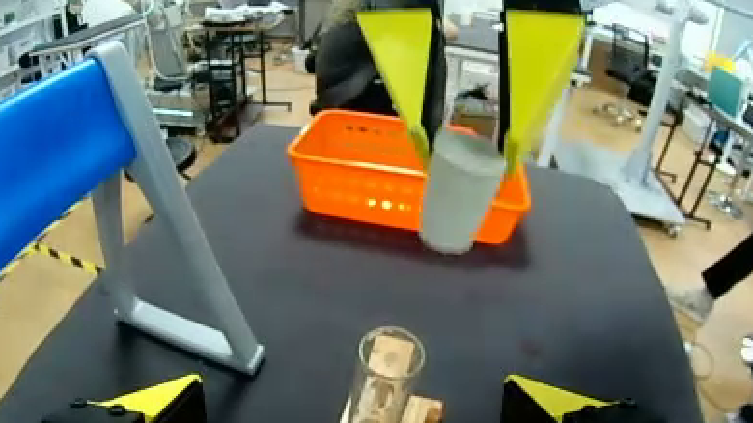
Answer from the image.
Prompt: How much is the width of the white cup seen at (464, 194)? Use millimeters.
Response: 17 millimeters

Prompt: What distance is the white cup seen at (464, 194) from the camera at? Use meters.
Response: 0.092 meters

